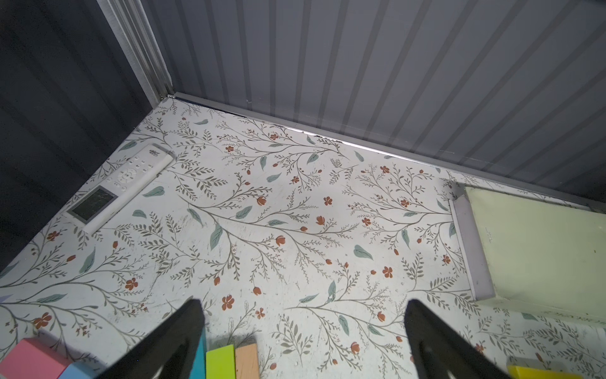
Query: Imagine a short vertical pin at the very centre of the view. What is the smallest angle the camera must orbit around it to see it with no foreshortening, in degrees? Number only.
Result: 56
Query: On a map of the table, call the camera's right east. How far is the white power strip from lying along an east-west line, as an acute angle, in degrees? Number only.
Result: 63
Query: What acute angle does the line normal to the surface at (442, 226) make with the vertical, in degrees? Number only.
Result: 0
